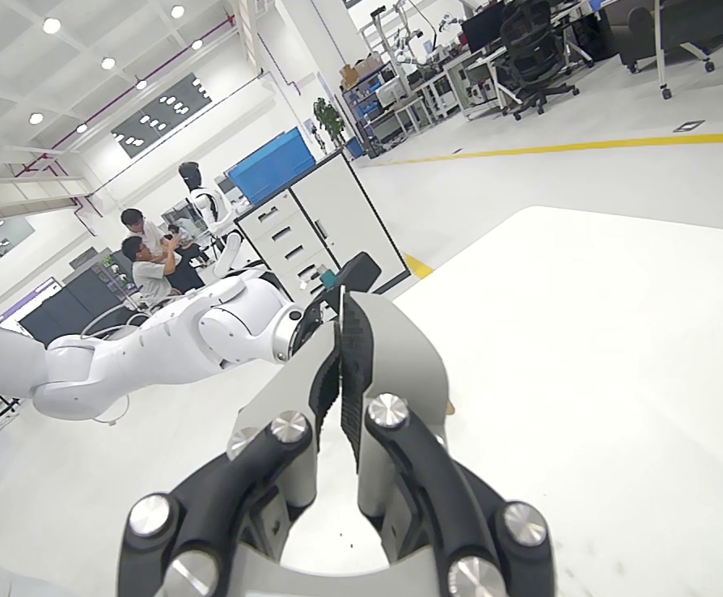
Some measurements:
Let me know the depth of the surface at x=585, y=440. In m, please. Format: JSON
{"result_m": 0.318}
I need to know if the surface at x=223, y=31 is closer than 10 m to the camera. Format: JSON
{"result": true}
Which one's further back, the surface at x=644, y=331 or the surface at x=163, y=362? Format: JSON
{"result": "surface at x=163, y=362"}
I'm trying to figure out if the surface at x=543, y=471 or the surface at x=14, y=171 is closer to the camera. Which? Format: JSON
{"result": "surface at x=543, y=471"}
Give me the depth of the surface at x=80, y=19. In m, please. Format: JSON
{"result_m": 3.820}
Can you measure the surface at x=163, y=362 to the surface at x=585, y=440? In m, please. Format: JSON
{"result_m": 0.485}
